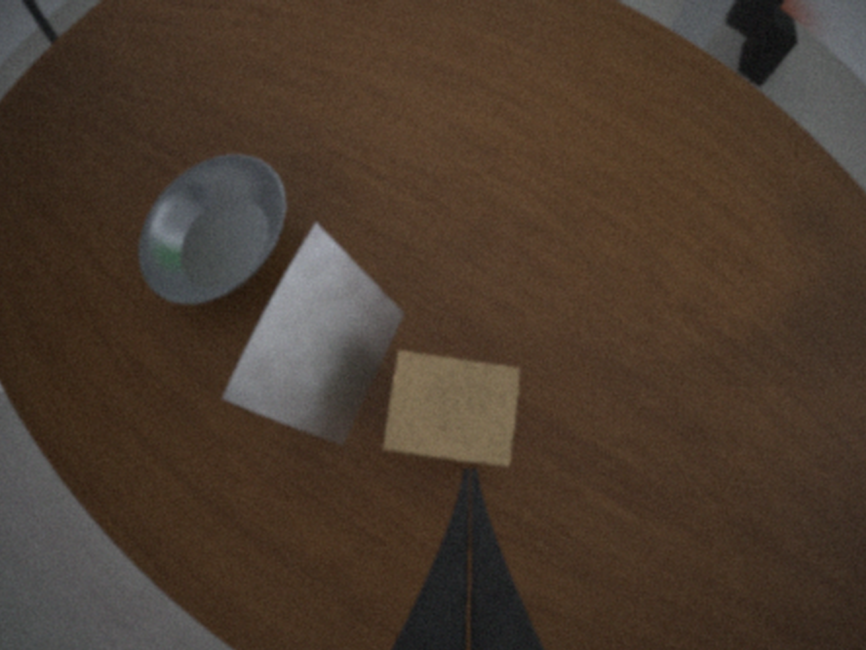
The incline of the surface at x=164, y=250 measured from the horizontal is 49°.
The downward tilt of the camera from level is 73°.
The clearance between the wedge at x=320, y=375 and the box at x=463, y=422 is 0.01 m.
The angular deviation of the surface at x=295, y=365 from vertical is 27°.
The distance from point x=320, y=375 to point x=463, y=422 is 0.07 m.
